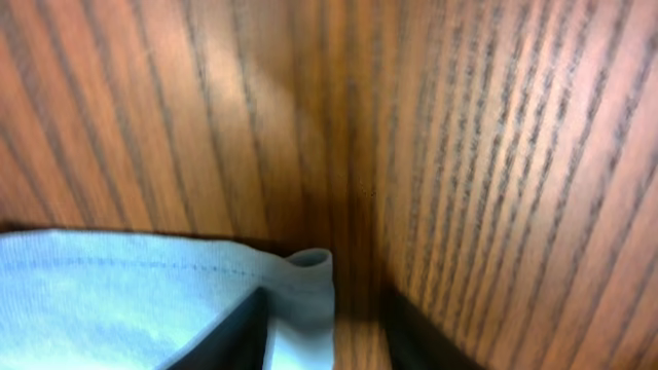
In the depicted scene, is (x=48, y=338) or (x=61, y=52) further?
(x=48, y=338)

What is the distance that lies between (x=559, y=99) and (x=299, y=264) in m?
0.07

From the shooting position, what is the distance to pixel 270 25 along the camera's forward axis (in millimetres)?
67

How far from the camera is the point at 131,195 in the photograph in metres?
0.09

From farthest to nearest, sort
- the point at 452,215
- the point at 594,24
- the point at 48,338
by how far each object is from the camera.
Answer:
the point at 48,338 > the point at 452,215 > the point at 594,24

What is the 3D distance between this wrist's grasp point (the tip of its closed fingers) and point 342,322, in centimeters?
1.2

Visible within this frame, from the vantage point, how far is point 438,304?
0.315ft

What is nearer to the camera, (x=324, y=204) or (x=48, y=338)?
(x=324, y=204)

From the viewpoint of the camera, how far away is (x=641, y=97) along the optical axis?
67 millimetres

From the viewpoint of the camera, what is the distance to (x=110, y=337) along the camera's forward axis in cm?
11.2

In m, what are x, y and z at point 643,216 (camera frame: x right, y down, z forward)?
(0.076, 0.008, 0.079)

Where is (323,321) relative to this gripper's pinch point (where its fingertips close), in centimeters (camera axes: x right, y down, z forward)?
(-0.1, 0.7, 0.6)

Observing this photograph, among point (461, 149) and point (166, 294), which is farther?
point (166, 294)

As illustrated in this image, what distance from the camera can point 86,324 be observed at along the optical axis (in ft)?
0.36

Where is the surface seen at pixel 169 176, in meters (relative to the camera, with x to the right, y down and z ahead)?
(-0.039, -0.002, 0.084)

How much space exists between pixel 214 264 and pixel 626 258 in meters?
0.11

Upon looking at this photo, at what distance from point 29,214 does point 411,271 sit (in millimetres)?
108

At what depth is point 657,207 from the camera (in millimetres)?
78

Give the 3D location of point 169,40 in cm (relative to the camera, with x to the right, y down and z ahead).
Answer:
(-3.3, -3.0, 6.9)

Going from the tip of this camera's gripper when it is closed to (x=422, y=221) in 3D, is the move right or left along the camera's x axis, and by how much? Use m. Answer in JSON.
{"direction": "right", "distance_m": 0.024}

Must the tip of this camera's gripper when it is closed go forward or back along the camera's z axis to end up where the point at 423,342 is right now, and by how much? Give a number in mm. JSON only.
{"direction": "back", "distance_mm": 33}

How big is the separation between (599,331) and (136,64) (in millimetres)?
141

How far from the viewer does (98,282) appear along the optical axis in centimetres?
10.0

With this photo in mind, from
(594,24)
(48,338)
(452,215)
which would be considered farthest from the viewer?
(48,338)

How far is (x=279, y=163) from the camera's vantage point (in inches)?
3.14

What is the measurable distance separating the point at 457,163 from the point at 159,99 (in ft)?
0.23

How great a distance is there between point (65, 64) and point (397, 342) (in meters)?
0.10
